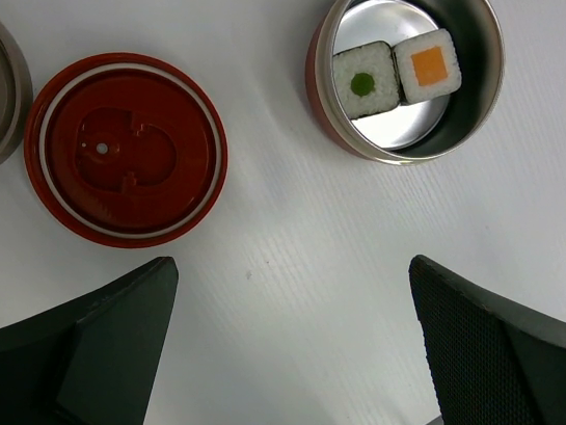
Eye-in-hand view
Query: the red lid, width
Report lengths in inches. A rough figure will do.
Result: Looks like 5 in.
